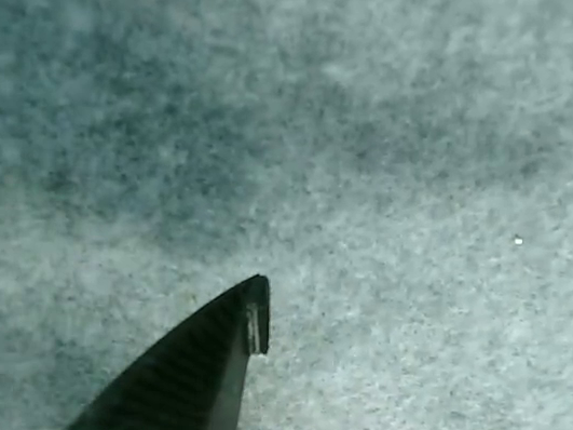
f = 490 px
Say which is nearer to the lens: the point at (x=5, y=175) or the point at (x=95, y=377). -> the point at (x=5, y=175)
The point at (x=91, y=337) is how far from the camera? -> 142 mm
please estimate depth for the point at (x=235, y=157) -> 120 mm
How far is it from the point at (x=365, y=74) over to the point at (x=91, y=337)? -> 104 mm
